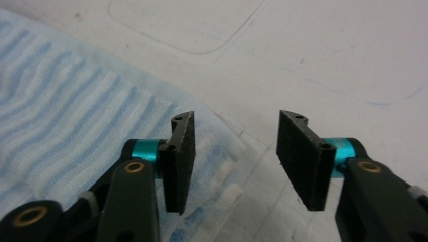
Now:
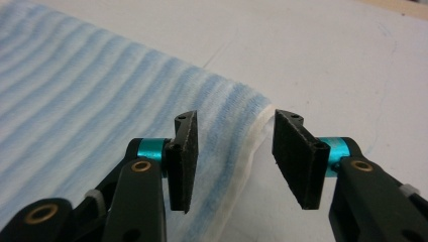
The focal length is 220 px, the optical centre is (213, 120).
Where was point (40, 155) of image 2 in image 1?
[114, 95]
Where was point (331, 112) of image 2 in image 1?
[378, 56]
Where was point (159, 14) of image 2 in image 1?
out of view
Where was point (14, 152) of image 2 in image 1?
[95, 93]
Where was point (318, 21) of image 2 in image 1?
out of view
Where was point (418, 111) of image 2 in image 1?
out of view
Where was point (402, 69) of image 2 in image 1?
out of view
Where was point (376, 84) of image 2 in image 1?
out of view
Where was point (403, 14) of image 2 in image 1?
out of view
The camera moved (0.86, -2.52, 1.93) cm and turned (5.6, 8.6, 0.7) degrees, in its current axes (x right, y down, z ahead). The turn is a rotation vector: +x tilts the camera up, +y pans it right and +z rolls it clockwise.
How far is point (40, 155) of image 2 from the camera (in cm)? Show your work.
Same point in image 1: (114, 95)
Lens distortion: small
With the camera's turn undone = (114, 95) rotated by (-5.6, -8.6, -0.7) degrees = (72, 117)
Parallax in y = 117 - 155 = -38 px
Pixels from centre = 117 - 120 = -3 px
Depth = (focal length × move down - pixels from centre × move ahead) / parallax = (220 × (-2.52) - (-3) × 1.93) / (-38) = (-554.4 - (-5.79)) / (-38) = -548.61 / (-38) = 14.4 cm
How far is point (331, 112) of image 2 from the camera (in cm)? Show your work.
Same point in image 1: (378, 56)
Lens distortion: small
With the camera's turn undone = (378, 56) rotated by (-5.6, -8.6, -0.7) degrees = (328, 82)
Parallax in y = 82 - 112 = -30 px
Pixels from centre = 82 - 120 = -38 px
Depth = (focal length × move down - pixels from centre × move ahead) / parallax = (220 × (-2.52) - (-38) × 1.93) / (-30) = (-554.4 - (-73.34)) / (-30) = -481.06 / (-30) = 16.0 cm
